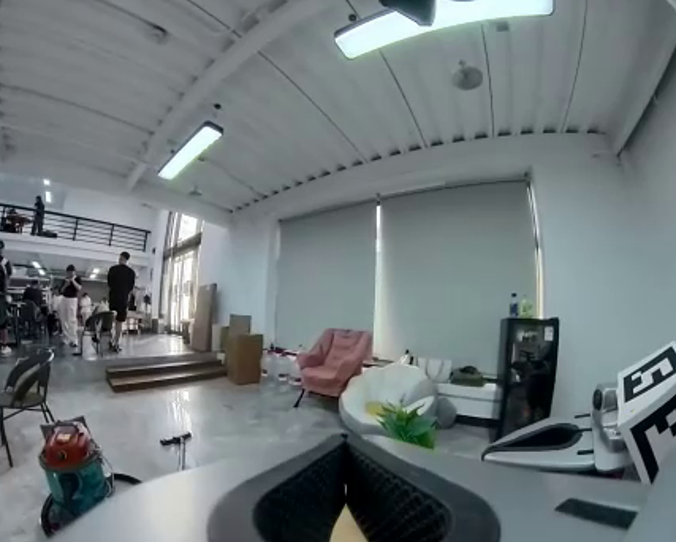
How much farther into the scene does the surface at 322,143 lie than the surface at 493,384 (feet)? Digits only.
2
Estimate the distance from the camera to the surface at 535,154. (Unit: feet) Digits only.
6
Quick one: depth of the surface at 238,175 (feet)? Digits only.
10
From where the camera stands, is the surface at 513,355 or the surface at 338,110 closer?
surface at 513,355
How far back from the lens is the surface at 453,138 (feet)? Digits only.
8
